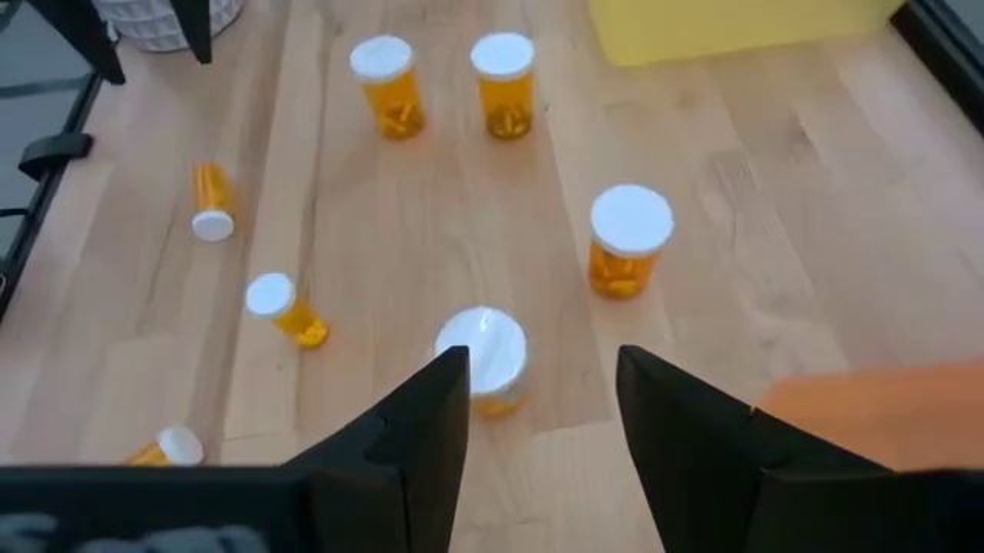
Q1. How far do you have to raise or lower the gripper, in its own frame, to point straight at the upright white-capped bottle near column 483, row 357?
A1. Down 6.4 cm.

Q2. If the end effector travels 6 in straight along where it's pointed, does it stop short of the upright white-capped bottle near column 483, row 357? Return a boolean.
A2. False

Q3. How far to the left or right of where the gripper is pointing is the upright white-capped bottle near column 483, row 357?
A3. Left 1.6 cm.

